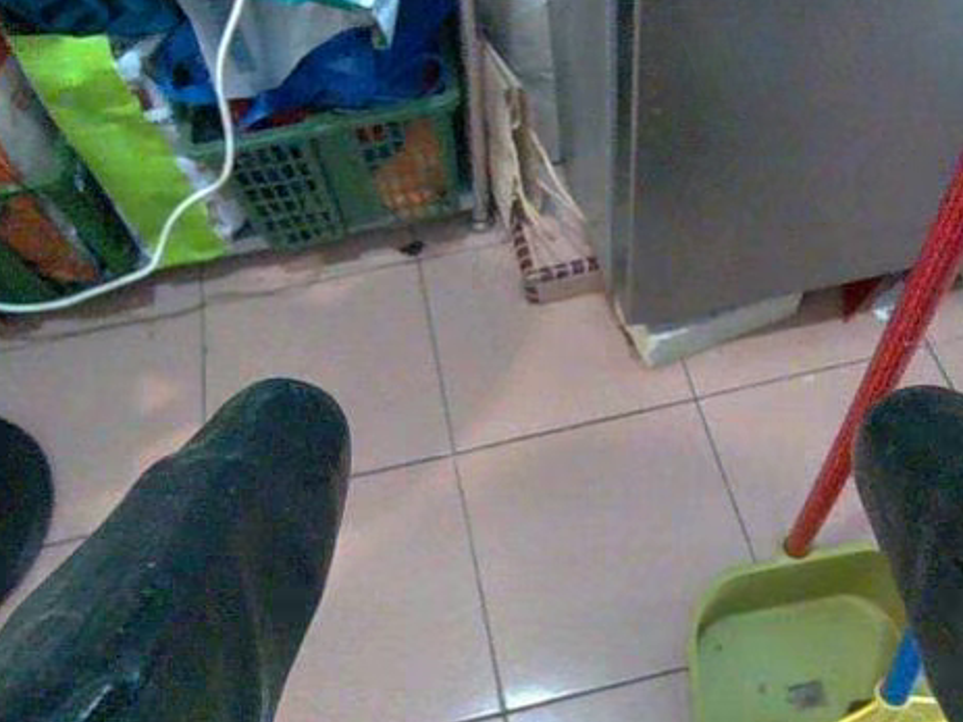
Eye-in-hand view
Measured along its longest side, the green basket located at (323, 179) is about 25cm.
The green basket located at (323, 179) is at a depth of 96cm.
